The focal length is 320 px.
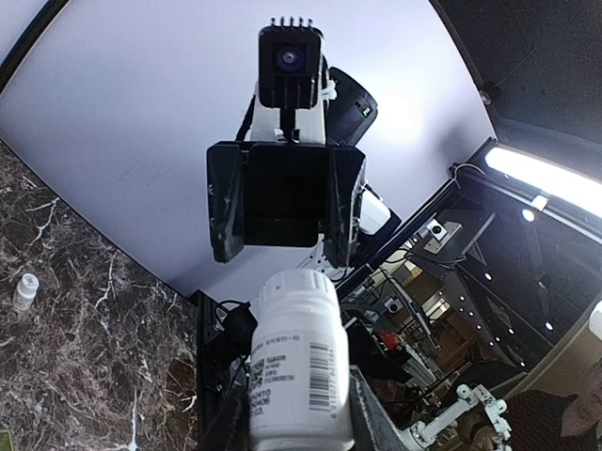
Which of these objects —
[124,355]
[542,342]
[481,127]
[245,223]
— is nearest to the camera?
[245,223]

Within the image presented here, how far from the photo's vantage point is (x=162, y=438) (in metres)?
0.365

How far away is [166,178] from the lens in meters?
0.679

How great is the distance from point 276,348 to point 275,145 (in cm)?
13.3

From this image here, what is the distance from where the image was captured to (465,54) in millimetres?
2754

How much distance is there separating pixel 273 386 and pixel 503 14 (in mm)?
3364

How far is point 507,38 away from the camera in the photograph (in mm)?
2172

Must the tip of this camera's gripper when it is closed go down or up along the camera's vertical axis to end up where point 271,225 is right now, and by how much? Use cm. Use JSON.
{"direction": "up", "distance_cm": 5.5}

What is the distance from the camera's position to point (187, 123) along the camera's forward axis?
2.107 feet

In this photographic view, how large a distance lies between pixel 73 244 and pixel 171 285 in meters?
0.315

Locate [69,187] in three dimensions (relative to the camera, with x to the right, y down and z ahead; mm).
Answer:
(-522, -93, 626)

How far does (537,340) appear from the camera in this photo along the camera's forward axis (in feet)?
13.253

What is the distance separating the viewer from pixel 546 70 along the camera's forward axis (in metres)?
1.991

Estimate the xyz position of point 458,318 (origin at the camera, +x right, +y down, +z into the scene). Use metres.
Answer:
(3.143, 1.742, 5.414)

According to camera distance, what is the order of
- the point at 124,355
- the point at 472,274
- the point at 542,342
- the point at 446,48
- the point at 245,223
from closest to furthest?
the point at 245,223 < the point at 124,355 < the point at 446,48 < the point at 542,342 < the point at 472,274

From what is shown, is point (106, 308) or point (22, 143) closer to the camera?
point (106, 308)

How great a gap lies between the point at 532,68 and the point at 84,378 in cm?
346.0

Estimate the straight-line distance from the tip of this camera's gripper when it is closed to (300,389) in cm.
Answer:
2.0

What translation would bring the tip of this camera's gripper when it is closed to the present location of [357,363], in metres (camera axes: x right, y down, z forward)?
(0.737, 1.493, 3.315)

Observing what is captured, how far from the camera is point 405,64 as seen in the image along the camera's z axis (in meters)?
0.684

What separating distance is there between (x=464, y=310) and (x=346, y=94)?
6.413m

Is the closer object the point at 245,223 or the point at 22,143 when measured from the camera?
the point at 245,223

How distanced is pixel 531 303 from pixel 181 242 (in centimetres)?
529.7

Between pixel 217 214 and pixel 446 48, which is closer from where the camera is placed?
pixel 217 214

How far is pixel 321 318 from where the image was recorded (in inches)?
3.87

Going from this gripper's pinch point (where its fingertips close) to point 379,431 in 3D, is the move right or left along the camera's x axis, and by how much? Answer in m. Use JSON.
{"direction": "right", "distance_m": 0.018}

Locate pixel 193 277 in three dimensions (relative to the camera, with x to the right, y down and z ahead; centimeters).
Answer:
(-25.4, 12.9, 79.1)
